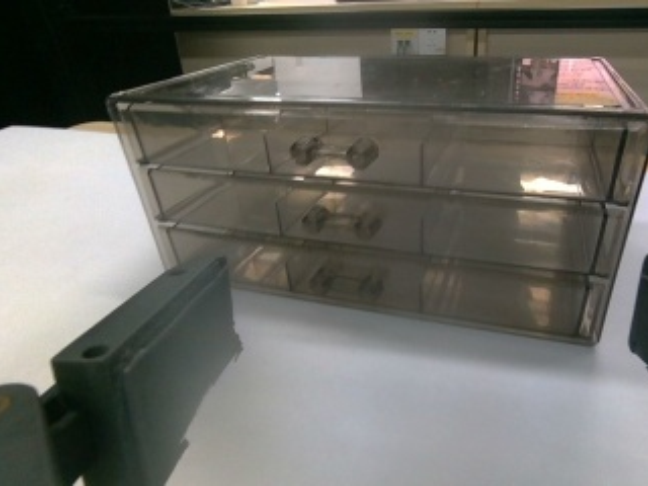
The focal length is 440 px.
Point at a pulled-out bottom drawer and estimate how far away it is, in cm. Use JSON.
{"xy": [505, 298], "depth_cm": 19.7}
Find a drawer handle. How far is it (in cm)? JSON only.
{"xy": [308, 150], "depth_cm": 18.2}
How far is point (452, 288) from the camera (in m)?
0.20
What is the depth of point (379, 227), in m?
0.20
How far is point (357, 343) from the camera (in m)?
0.20
